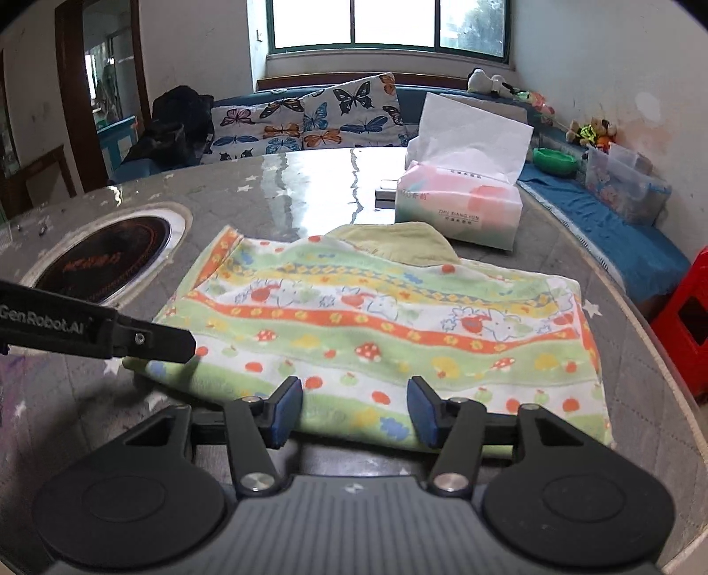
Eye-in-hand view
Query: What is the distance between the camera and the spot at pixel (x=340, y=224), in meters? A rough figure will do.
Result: 0.33
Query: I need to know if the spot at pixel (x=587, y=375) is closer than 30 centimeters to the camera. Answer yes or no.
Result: yes
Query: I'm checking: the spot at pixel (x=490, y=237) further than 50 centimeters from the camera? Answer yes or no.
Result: no
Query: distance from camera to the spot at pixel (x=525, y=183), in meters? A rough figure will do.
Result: 1.31
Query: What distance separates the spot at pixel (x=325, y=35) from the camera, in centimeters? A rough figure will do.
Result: 205
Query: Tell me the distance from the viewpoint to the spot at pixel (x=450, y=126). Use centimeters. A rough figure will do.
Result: 29
